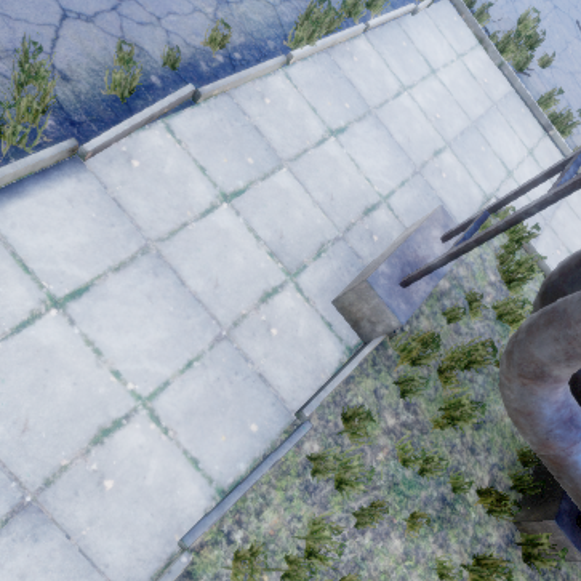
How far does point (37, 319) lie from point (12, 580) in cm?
176

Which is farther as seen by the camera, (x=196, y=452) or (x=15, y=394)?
(x=196, y=452)

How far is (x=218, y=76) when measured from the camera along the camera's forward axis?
229 inches

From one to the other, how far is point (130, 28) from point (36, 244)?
2727 mm

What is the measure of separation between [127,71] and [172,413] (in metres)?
3.07

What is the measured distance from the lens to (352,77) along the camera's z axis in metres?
7.17

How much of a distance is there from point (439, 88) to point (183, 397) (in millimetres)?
6585

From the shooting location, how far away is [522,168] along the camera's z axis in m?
8.77

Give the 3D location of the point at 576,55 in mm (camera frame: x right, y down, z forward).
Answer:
(6415, -5201, 12210)

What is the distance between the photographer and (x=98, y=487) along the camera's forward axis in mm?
3502

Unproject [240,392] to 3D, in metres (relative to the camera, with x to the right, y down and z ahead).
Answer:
(-0.44, 0.91, 4.40)

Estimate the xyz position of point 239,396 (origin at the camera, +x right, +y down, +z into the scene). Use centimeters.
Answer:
(-45, 94, 438)

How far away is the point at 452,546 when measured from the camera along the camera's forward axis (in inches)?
194

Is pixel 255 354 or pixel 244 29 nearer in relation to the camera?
pixel 255 354

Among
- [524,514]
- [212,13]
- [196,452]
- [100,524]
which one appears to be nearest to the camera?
[100,524]

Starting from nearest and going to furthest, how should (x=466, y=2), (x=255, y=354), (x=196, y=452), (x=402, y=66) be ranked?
1. (x=196, y=452)
2. (x=255, y=354)
3. (x=402, y=66)
4. (x=466, y=2)

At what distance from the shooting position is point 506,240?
7.66 metres

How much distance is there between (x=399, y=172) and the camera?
6.91 m

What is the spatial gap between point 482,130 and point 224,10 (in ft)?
14.8

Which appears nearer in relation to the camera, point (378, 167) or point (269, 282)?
point (269, 282)

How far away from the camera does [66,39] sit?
4926 mm

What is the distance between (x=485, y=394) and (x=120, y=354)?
14.1 ft

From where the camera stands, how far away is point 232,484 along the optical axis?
4026 millimetres
